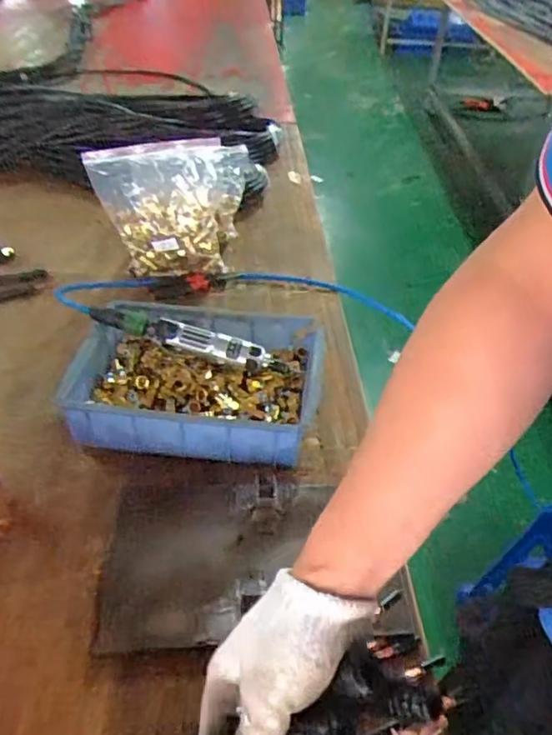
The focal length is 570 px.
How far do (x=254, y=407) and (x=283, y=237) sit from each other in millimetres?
497

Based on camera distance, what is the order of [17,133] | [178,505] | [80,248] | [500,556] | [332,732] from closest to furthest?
1. [332,732]
2. [500,556]
3. [178,505]
4. [80,248]
5. [17,133]

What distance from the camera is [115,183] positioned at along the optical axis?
2.802ft

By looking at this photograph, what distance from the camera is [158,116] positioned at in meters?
1.298

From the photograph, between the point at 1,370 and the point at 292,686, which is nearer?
the point at 292,686

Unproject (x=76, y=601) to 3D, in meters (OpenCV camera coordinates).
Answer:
(-0.198, 0.232, 0.567)

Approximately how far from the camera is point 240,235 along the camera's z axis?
3.582 ft

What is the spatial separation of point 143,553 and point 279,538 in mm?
145

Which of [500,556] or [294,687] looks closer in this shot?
[294,687]

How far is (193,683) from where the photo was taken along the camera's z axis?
0.503 metres

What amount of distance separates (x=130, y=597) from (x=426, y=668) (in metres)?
0.291

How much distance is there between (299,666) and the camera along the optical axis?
13.06 inches

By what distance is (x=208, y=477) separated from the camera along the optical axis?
675 mm

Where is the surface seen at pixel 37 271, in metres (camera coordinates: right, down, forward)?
(-0.390, -0.158, 0.937)

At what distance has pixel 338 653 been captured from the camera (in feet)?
1.143

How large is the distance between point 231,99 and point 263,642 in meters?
1.328

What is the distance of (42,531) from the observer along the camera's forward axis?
0.621 meters

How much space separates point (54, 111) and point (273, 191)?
0.532m

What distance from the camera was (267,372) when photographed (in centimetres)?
74.4

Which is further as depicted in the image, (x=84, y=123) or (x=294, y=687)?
(x=84, y=123)

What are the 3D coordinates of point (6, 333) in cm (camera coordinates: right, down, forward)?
(-38.9, -4.9, 82.4)

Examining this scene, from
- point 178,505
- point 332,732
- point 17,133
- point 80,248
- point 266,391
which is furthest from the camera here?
point 17,133

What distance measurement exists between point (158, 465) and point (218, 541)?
0.131 metres
